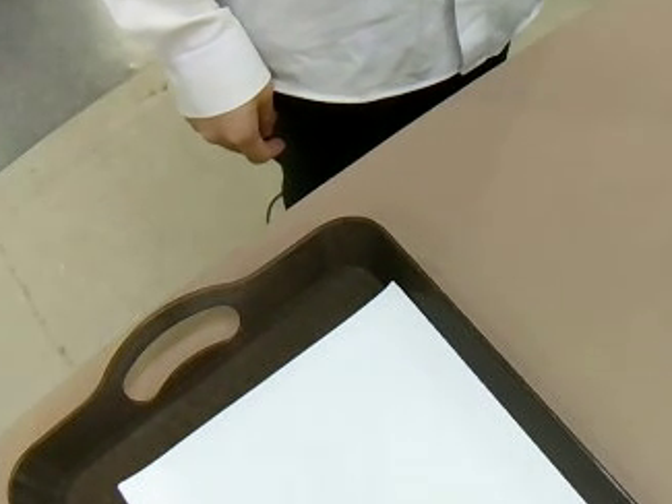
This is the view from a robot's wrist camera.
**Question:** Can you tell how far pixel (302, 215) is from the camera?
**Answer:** Somewhere near 49.6 cm.

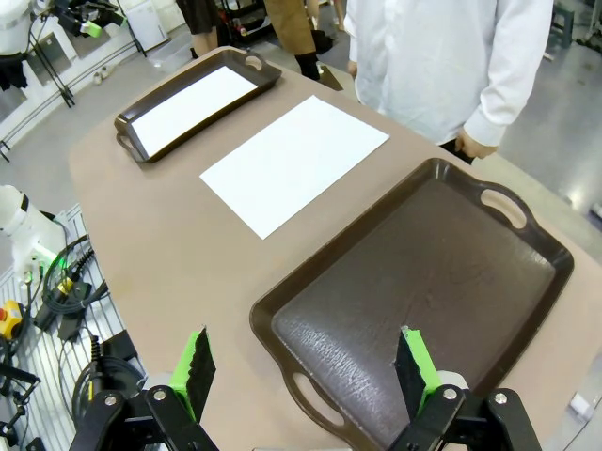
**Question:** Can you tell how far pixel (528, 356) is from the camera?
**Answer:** Somewhere near 34.4 cm.

